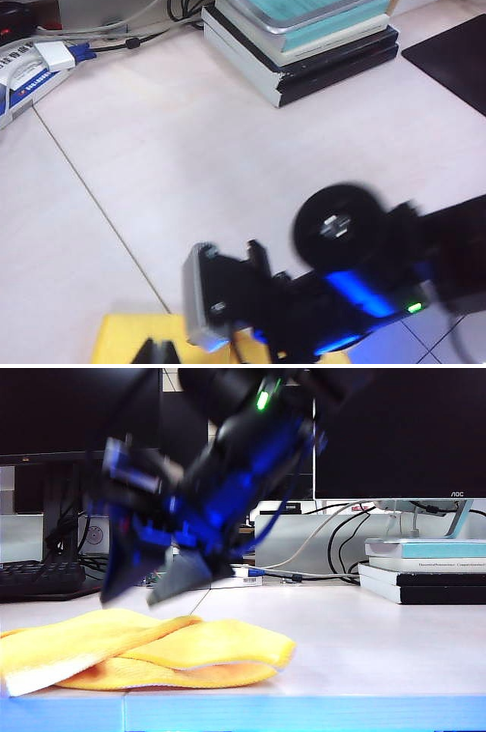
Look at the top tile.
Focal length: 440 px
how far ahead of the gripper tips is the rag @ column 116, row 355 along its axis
Estimated 8.4 inches.
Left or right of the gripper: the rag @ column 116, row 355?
From what I can see, left.
